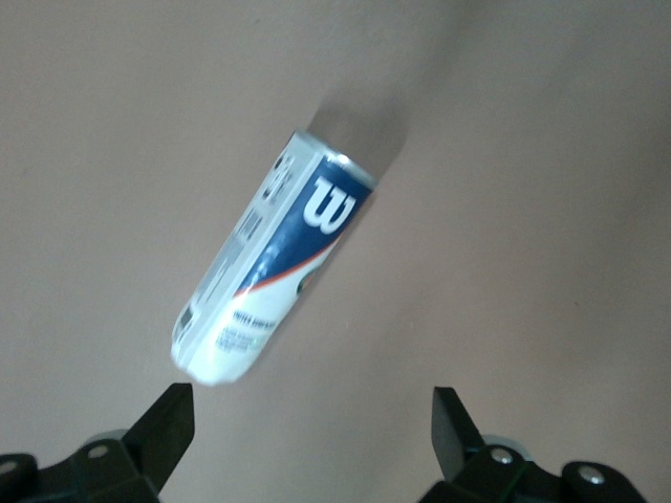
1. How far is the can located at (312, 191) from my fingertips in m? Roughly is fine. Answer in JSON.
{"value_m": 0.16}
